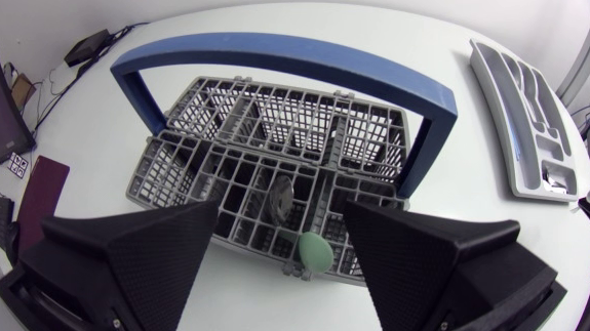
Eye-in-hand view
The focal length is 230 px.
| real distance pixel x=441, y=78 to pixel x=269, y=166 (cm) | 40.2 |
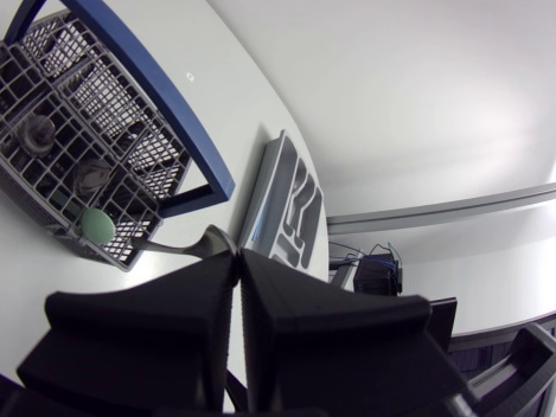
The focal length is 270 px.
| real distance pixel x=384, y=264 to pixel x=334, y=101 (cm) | 92.4 |
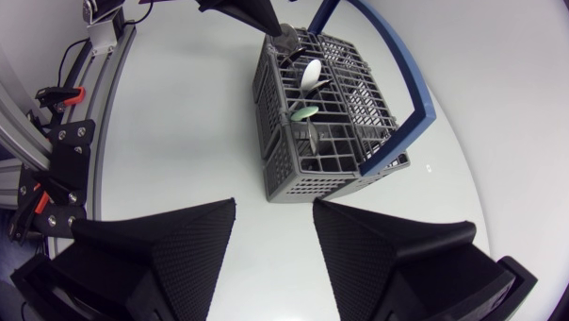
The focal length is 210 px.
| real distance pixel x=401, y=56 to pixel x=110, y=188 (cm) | 35.8 |
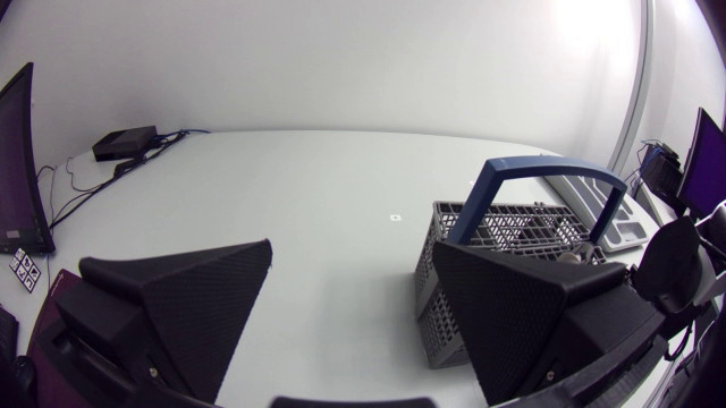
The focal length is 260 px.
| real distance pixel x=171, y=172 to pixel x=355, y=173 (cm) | 43.2 |
